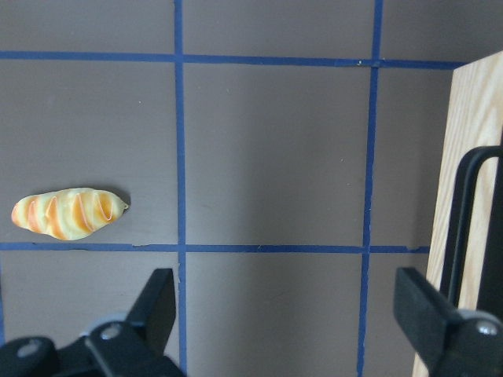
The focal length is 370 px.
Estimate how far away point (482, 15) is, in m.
0.445
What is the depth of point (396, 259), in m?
0.477
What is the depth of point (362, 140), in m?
0.458
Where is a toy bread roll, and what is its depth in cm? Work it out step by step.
Pixel: (69, 214)
Opposite edges: (13, 221), (128, 207)
Span in pixels = √((128 − 13)² + (221 − 207)²) = 116 px
True span ≈ 13.4 cm
Depth = focal length × true span ÷ span in pixels = 370 × 13.4 ÷ 116 = 42.7 cm
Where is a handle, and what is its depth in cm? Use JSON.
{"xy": [464, 228], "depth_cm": 23.6}
